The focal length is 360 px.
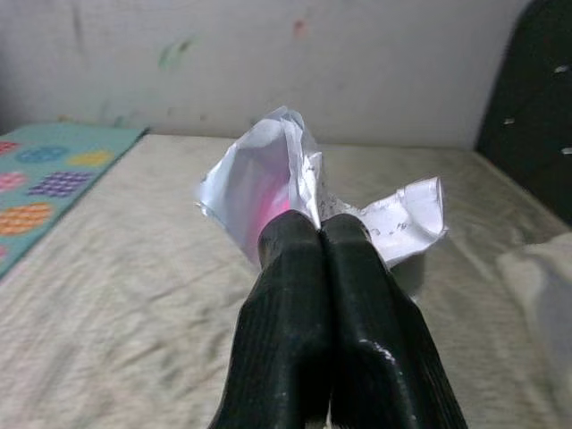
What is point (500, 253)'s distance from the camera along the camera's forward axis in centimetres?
80.1

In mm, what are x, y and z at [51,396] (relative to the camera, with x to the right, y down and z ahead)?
(-310, 241, 476)

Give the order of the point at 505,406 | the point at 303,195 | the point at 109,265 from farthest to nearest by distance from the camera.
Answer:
the point at 109,265
the point at 505,406
the point at 303,195

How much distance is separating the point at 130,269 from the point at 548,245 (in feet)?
2.54

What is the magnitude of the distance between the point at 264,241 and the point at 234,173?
0.152 ft

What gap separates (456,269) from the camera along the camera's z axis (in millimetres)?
745

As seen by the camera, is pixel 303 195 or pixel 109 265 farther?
pixel 109 265

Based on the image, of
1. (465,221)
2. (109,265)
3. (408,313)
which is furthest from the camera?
(465,221)

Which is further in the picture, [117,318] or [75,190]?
[75,190]

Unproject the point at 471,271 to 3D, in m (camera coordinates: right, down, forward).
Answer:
(0.378, 0.120, 0.742)

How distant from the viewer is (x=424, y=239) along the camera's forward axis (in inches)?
4.66

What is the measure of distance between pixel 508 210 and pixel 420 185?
3.222 ft

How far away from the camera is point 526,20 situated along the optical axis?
1067 millimetres

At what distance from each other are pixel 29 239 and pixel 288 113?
0.81m

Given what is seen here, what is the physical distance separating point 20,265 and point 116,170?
1.313ft

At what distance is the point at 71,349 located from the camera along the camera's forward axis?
1.754 feet

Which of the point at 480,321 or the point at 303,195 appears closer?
the point at 303,195

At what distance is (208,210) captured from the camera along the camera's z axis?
0.13 meters

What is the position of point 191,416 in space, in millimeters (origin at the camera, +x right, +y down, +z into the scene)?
(-122, 259, 461)

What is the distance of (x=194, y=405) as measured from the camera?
47.2 centimetres

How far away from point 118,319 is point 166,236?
8.94 inches

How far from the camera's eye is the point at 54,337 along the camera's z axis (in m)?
0.55

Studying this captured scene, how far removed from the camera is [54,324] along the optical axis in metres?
0.57
